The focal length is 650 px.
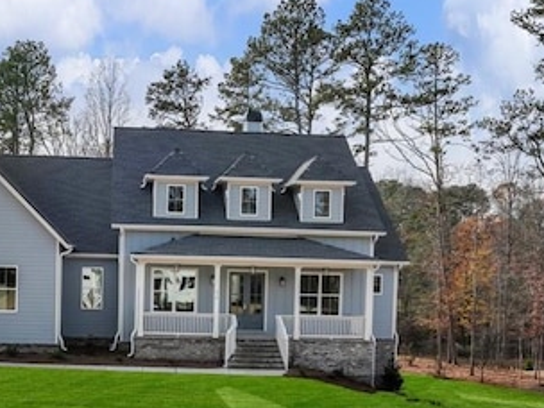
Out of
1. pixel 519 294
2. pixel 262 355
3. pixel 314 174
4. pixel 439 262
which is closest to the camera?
pixel 262 355

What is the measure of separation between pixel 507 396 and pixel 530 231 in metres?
18.8

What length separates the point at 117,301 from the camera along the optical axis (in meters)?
20.3

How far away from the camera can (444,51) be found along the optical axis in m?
31.6

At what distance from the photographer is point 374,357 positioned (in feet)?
64.6

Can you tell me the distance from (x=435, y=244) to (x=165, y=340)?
15.5 metres

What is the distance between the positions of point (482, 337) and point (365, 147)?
11538 mm

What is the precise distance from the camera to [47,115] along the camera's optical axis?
3374 cm

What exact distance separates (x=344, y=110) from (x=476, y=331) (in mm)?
14708

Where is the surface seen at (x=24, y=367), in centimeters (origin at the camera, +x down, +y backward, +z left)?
(397, -1501, 602)

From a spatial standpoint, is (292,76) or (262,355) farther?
(292,76)

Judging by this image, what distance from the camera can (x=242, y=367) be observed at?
59.0 feet

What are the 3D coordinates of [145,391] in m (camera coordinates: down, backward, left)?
(3.60, -12.14, 2.42)

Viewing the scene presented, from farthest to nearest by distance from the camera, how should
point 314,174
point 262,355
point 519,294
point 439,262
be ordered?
point 519,294
point 439,262
point 314,174
point 262,355

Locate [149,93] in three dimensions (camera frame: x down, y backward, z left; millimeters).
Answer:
(-5985, -35820, 6749)

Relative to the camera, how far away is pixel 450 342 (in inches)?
1220

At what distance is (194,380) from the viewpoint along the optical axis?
46.4 ft

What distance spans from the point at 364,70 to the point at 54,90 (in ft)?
51.7

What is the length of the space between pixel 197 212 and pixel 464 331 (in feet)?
78.8

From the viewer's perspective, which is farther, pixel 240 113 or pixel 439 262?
pixel 240 113

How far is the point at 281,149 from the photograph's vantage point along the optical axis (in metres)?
24.1

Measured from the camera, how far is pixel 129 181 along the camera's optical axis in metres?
21.9

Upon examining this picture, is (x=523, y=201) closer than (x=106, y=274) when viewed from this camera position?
No
